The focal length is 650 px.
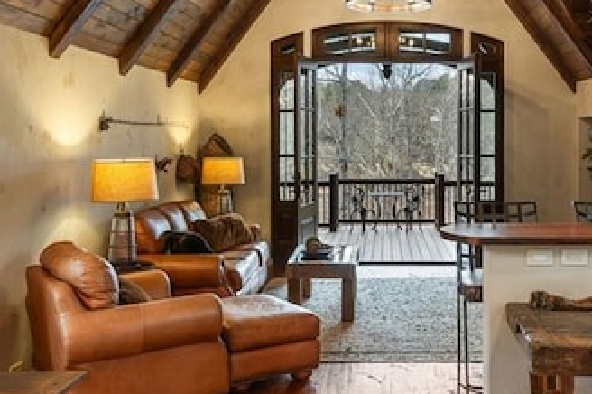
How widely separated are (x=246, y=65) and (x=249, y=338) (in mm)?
4643

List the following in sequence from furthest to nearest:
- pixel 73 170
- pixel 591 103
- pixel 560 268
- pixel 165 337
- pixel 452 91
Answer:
pixel 452 91
pixel 591 103
pixel 73 170
pixel 165 337
pixel 560 268

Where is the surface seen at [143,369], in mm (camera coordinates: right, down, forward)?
(-763, 874, 3578)

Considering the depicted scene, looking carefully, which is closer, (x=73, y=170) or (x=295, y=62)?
(x=73, y=170)

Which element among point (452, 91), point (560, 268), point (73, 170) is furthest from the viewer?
point (452, 91)

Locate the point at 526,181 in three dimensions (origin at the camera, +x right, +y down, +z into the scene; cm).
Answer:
(281, -18, 764)

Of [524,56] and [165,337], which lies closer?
[165,337]

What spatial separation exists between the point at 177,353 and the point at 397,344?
173 centimetres

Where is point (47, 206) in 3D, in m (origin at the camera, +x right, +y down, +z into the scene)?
(-1.69, 0.05, 4.79)

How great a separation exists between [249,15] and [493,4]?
2.91 meters

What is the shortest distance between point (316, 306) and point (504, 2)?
13.9ft

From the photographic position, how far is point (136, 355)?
11.7 ft

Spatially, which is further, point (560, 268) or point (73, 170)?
point (73, 170)

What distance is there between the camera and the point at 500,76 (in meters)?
7.50

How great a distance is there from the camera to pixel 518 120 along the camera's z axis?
757 cm

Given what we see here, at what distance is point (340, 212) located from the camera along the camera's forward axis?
11385 millimetres

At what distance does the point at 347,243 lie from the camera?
371 inches

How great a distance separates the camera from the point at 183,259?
5317 mm

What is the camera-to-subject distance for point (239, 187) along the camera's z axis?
8.09 metres

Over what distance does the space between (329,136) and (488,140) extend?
4897mm

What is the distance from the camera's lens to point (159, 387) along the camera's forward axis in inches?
142

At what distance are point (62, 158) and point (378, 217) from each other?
704 cm

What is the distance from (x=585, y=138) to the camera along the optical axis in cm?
743
